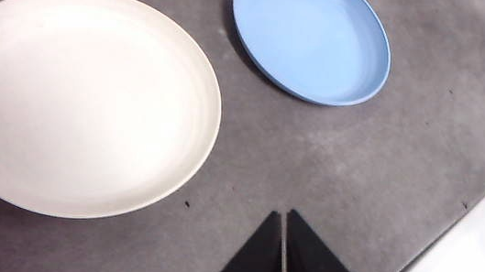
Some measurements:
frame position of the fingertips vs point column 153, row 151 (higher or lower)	Lower.
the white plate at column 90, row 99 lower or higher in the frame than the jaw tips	Higher.
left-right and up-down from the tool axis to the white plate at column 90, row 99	Left: 161mm / down: 31mm.
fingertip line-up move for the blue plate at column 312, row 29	Right: 32mm / up: 2mm.
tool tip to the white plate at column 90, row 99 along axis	225mm.
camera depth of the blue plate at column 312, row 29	496mm.
